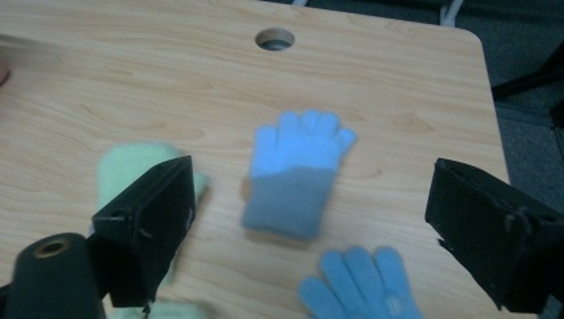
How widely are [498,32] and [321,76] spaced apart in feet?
5.303

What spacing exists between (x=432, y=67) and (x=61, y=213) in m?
0.395

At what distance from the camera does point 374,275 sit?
19.5 centimetres

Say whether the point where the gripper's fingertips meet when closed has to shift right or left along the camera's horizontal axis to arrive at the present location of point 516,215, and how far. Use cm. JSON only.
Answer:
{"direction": "right", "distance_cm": 4.1}

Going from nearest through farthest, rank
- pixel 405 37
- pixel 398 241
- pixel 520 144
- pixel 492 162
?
1. pixel 398 241
2. pixel 492 162
3. pixel 405 37
4. pixel 520 144

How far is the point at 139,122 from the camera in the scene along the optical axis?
0.934 ft

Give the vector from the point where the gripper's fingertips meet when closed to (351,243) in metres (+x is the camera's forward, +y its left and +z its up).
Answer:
(0.104, -0.044, -0.057)

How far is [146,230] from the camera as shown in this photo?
66 mm

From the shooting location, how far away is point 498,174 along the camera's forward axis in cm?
25.0

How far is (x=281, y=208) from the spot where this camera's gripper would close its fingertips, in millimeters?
107

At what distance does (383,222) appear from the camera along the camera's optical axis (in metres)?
0.226

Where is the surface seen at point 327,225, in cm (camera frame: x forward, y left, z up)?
(22.5, -3.6, -5.1)

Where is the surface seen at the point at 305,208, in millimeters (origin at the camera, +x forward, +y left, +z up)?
(215, -18, -36)

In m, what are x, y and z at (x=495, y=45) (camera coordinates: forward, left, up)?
(1.372, -1.024, 0.543)

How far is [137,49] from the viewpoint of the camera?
0.352 meters

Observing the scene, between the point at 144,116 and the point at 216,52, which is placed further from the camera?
the point at 216,52

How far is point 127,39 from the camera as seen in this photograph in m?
0.365

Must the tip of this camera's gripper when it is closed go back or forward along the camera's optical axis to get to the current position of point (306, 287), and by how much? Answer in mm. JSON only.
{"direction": "forward", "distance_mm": 82}

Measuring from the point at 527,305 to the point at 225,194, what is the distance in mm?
203

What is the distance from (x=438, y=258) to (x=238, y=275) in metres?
0.145

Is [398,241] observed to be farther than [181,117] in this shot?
No

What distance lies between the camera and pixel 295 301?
0.194 m

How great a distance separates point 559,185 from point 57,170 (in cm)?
129.9

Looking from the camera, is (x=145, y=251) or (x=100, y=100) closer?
(x=145, y=251)

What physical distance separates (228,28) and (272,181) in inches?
9.73

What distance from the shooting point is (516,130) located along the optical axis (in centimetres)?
106.3

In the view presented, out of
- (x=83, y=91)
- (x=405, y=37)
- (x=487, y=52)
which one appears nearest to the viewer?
(x=83, y=91)
